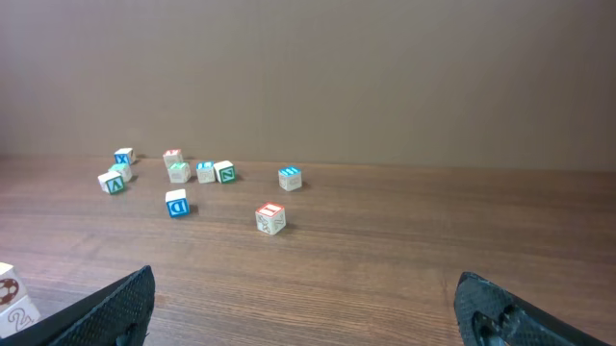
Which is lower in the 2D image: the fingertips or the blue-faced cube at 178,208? the fingertips
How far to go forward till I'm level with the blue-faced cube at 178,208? 34.3 cm
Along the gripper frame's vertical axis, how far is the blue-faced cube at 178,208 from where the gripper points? down 18.0 cm
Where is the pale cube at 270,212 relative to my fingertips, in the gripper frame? left 4.9 cm / down 15.7 cm / forward 29.3 cm
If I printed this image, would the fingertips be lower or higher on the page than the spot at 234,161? lower
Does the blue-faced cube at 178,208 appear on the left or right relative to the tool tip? left
